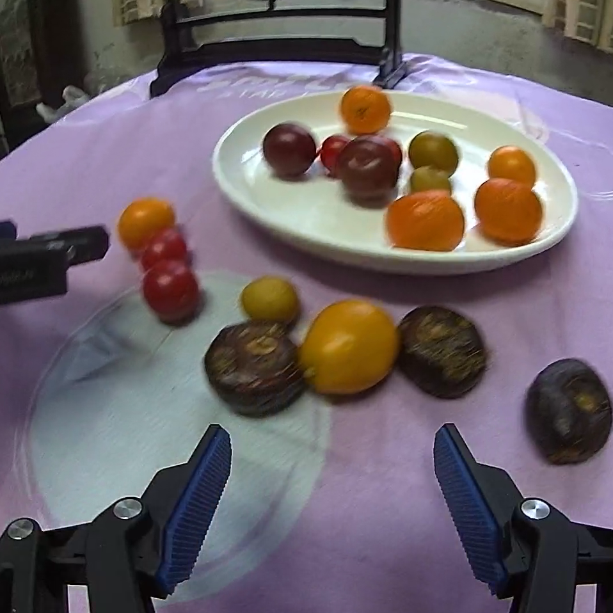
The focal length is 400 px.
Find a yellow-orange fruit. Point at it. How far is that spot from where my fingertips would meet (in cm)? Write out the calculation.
Where the fingertips would meet: pixel (336, 439), depth ≈ 12.9 cm
Yellow-orange fruit: pixel (348, 347), depth ≈ 14.8 cm
Ahead = object depth - fingertip depth = 14.8 - 12.9 = 1.9 cm
Right of the fingertips ≈ 0.4 cm
Down from the fingertips ≈ -3.0 cm
Straight-line distance = √(ahead² + right² + down²) = √(1.9² + 0.4² + (-3.0)²) = 3.6 cm
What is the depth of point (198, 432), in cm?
15.5
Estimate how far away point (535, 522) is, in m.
0.068
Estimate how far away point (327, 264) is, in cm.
21.7
